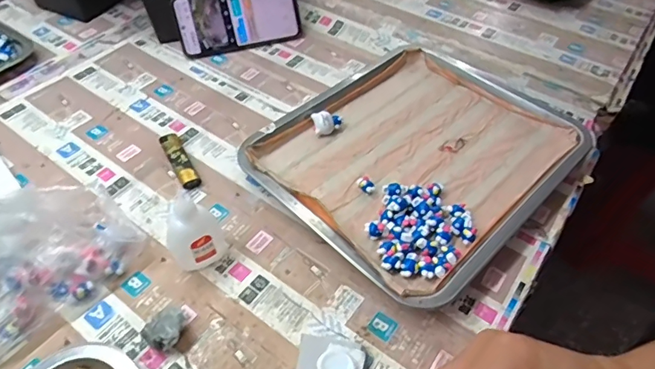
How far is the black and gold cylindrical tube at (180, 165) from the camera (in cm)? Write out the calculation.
Endpoints: (166, 134), (193, 189)
Actual size ≈ 6.6 cm
Size in pixels = √((193 - 166)² + (189 - 134)²) = 61 px
Focal length ≈ 460 px
Depth = focal length × actual size / size in pixels = 460 × 6.6 / 61 = 49.8 cm
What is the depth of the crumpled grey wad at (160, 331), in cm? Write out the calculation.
Endpoints: (148, 344), (183, 312)
Actual size ≈ 3.8 cm
Size in pixels = √((183 - 148)² + (344 - 312)²) = 47 px
Depth = focal length × actual size / size in pixels = 460 × 3.8 / 47 = 37.2 cm
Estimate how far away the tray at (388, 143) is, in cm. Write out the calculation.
Endpoints: (526, 95), (360, 273)
Actual size ≈ 26.4 cm
Size in pixels = √((526 - 360)² + (273 - 95)²) = 243 px
Depth = focal length × actual size / size in pixels = 460 × 26.4 / 243 = 50.0 cm
